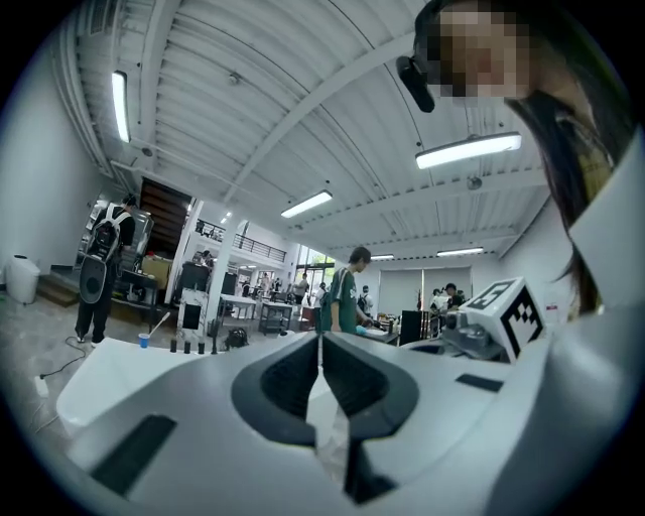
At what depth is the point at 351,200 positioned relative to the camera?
2.624 m

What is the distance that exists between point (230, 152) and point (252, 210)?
1.704 metres

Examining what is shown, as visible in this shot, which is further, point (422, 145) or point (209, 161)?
point (209, 161)

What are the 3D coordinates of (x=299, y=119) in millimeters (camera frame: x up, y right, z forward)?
(1325, -200, 1140)

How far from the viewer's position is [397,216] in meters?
2.788

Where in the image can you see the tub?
[110, 379]

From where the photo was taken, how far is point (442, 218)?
99.59 inches

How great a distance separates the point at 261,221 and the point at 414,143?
3432 millimetres

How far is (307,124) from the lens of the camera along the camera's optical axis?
4.432ft

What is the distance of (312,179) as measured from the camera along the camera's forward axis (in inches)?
88.59

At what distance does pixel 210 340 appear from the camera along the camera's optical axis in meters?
2.112

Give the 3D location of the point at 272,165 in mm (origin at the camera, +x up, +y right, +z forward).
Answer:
(1392, -722, 2018)

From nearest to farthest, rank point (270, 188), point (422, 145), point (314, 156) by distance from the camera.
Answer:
point (422, 145), point (314, 156), point (270, 188)

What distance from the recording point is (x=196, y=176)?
2.241 meters

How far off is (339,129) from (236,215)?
2770mm

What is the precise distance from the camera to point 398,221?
2965 mm

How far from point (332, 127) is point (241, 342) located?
301.5cm

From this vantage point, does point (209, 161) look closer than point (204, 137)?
No
